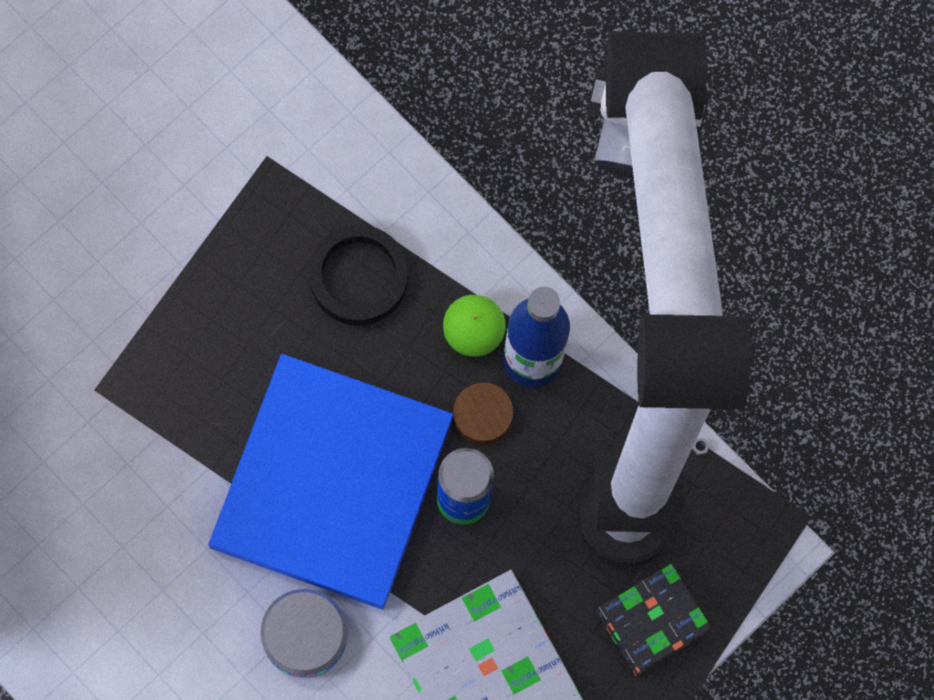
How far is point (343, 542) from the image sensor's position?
8.539ft

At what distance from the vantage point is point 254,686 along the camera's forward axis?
259.5 centimetres

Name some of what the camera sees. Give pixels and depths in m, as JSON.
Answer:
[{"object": "can", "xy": [304, 633], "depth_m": 2.574}, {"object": "cylinder", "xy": [482, 413], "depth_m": 2.643}]

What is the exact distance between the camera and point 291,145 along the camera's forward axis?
2.729m

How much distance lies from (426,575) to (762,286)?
1.080 m

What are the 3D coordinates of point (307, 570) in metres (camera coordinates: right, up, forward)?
(-0.158, -0.218, 2.596)

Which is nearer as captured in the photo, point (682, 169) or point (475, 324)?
point (682, 169)

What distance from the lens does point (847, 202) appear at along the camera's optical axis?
3589 millimetres

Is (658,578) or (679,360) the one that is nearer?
(679,360)

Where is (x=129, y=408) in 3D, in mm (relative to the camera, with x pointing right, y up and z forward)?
(-342, -60, 2658)

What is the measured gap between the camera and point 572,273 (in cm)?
355.7

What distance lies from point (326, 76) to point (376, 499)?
0.460 m

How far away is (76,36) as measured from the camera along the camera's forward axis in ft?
9.031

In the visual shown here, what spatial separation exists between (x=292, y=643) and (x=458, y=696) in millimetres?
172

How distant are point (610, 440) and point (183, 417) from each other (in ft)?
1.424

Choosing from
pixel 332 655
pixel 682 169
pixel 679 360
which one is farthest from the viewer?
pixel 332 655

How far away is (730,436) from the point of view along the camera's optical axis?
3508 millimetres

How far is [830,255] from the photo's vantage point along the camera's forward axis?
357.1 cm
